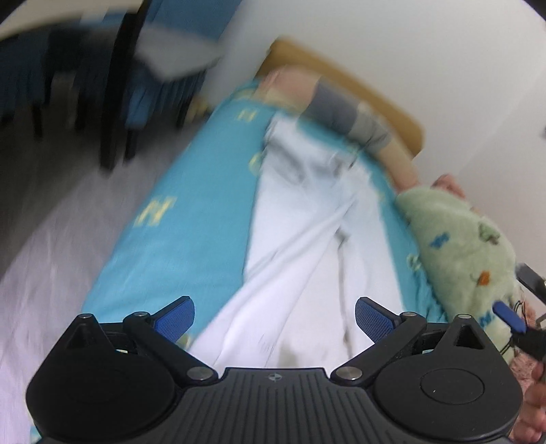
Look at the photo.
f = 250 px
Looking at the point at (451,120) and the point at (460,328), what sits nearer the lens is the point at (460,328).
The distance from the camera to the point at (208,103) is 46.9 in.
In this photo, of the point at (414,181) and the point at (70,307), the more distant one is the point at (414,181).
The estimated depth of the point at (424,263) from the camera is 21.8 in.
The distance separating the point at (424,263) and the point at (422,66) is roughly 39.1 in.
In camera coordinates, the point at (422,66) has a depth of 34.7 in.
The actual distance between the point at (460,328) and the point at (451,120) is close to 55.8 in.
